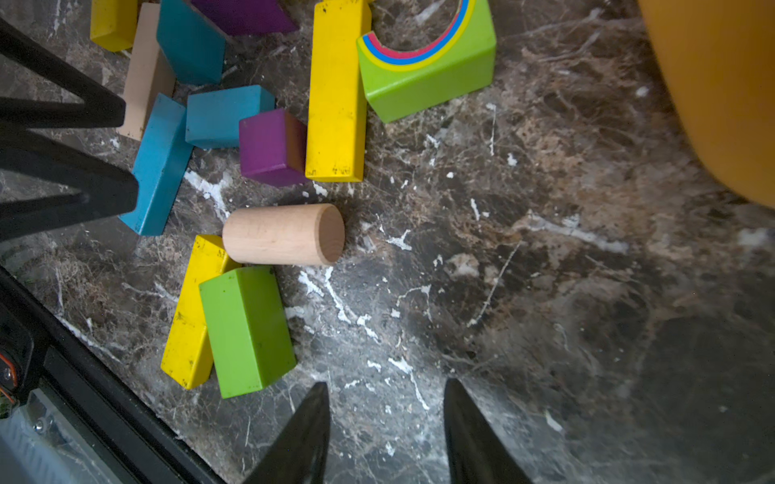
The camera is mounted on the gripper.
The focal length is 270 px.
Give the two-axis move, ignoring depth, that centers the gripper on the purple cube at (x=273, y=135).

2.3 in to the left, 2.8 in up

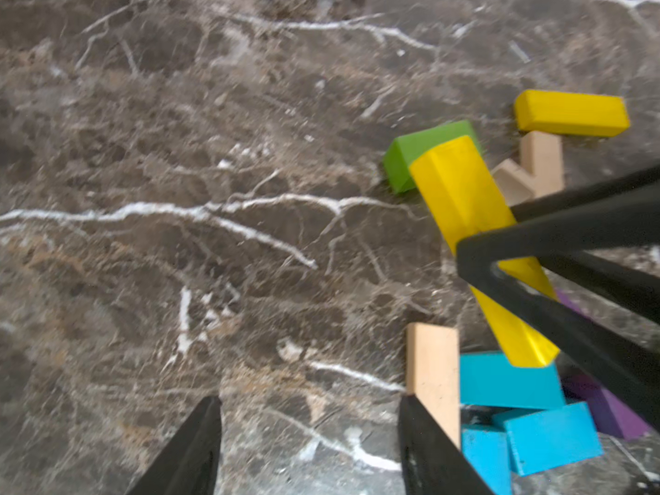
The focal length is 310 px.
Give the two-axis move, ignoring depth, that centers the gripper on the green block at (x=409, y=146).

2.8 in to the right, 1.7 in up

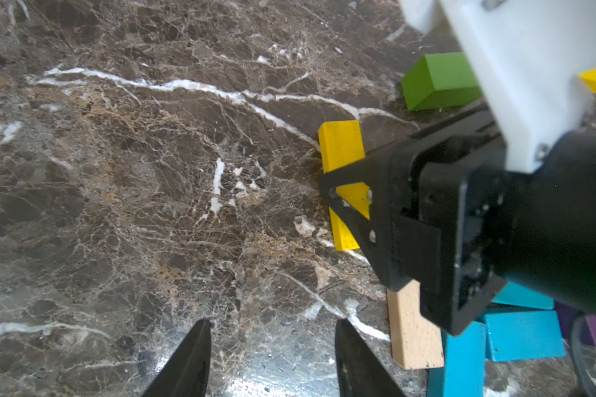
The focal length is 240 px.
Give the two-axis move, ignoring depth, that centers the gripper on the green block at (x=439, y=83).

5.0 in to the right, 3.1 in up

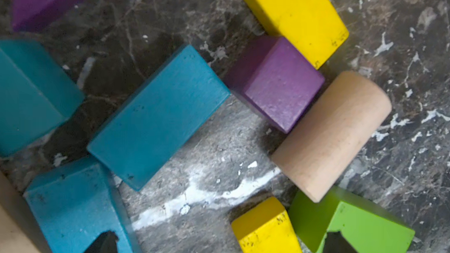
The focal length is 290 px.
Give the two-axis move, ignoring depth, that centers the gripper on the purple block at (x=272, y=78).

0.9 in to the right, 1.4 in up

